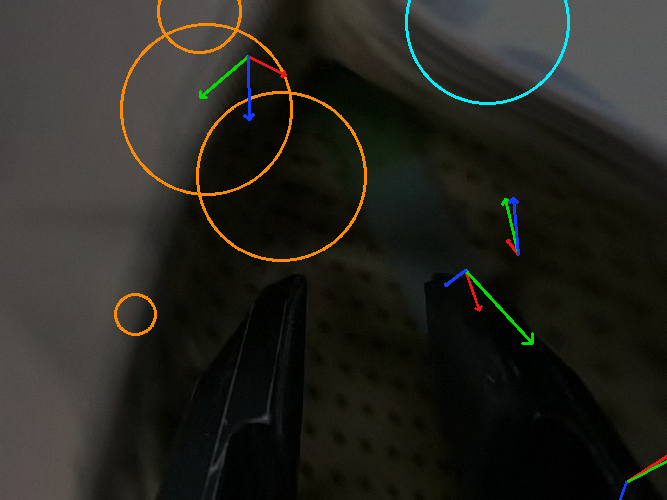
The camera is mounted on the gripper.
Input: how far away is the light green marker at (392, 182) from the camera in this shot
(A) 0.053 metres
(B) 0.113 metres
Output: B
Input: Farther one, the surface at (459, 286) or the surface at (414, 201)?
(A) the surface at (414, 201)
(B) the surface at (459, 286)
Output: A
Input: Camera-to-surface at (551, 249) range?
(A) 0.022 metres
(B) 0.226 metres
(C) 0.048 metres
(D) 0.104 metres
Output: D
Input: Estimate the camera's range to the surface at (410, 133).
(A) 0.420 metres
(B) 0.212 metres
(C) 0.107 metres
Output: C
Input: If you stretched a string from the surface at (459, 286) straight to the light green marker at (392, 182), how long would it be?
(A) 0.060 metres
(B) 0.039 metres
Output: B
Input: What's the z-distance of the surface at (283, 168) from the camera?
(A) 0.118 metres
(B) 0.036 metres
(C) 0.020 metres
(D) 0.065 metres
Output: A
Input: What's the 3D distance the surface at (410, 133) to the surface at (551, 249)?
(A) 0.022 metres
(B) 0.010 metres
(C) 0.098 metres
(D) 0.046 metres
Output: D
